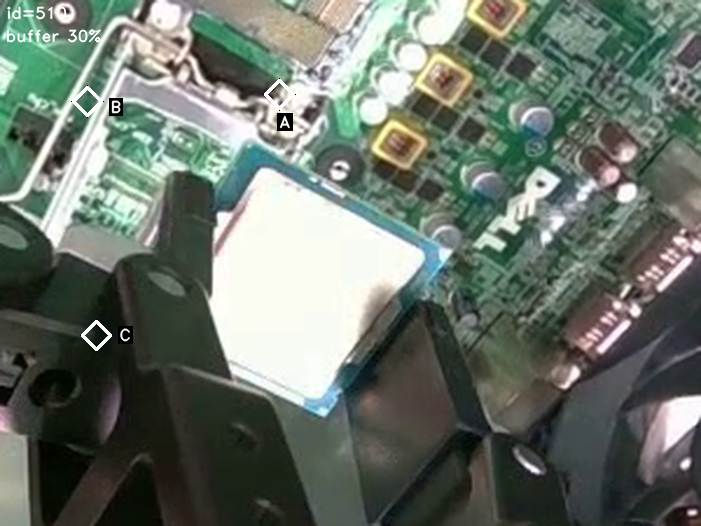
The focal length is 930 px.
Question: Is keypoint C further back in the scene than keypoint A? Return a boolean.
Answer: False

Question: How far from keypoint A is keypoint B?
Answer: 4.5 cm.

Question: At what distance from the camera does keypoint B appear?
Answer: 21.8 cm.

